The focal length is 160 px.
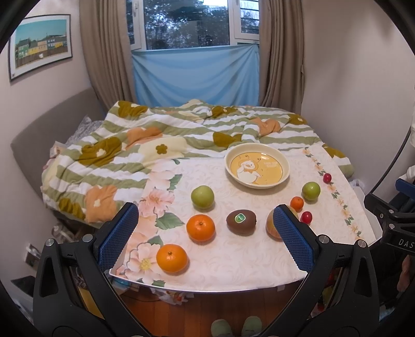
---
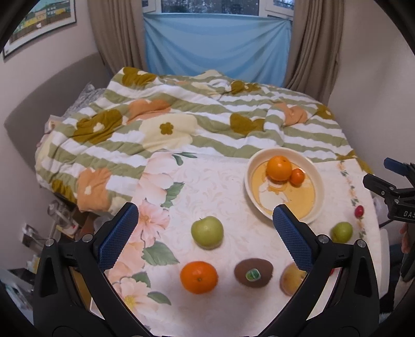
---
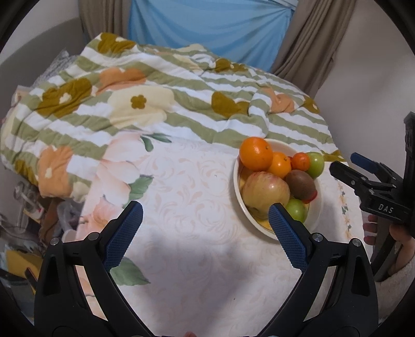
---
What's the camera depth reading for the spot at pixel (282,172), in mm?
254
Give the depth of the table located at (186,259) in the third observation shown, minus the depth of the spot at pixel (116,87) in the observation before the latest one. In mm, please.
-669
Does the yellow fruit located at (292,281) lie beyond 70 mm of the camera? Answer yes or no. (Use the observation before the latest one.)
Yes.
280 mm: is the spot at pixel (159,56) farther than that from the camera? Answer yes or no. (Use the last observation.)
Yes.
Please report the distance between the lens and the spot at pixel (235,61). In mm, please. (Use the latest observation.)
1236
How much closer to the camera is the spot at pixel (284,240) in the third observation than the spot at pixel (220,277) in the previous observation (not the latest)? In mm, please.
133
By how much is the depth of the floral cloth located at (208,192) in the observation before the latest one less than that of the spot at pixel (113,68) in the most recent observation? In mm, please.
261
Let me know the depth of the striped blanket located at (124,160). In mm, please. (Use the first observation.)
853
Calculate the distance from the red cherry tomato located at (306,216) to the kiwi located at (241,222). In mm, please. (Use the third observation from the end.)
161
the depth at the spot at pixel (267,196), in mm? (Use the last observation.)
197
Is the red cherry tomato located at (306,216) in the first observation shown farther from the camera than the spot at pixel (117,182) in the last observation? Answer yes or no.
Yes.
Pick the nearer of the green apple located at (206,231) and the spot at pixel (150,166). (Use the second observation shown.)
green apple located at (206,231)
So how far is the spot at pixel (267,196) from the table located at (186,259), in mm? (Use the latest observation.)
143
